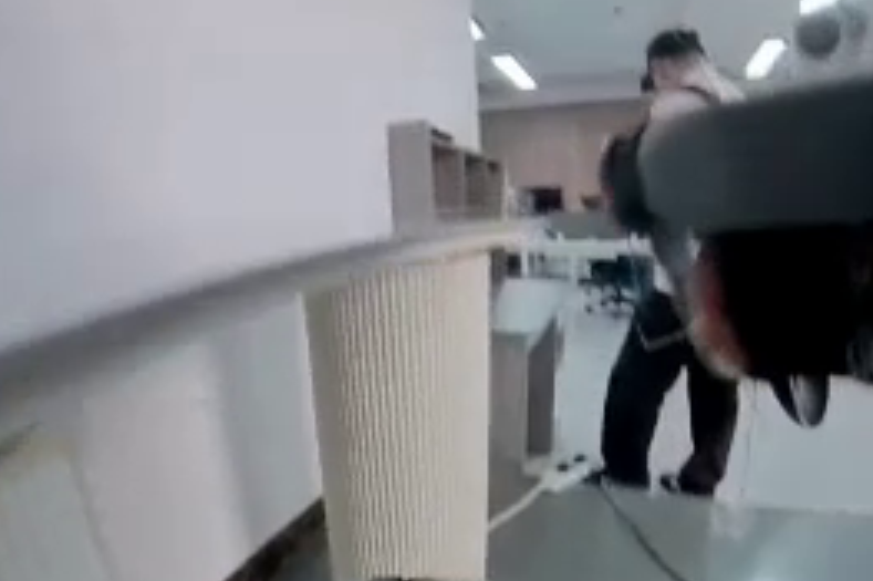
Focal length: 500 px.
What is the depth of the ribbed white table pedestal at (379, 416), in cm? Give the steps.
Real span ≈ 26.7 cm
Opposite edges: (317, 416), (489, 416)
Span in pixels = 489 − 317 = 172 px
Distance from the camera = focal length × real span ÷ span in pixels = 500 × 26.7 ÷ 172 = 77.6 cm
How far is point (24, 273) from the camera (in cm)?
62.2
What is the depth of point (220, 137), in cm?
95.5
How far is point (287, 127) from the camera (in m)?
1.140
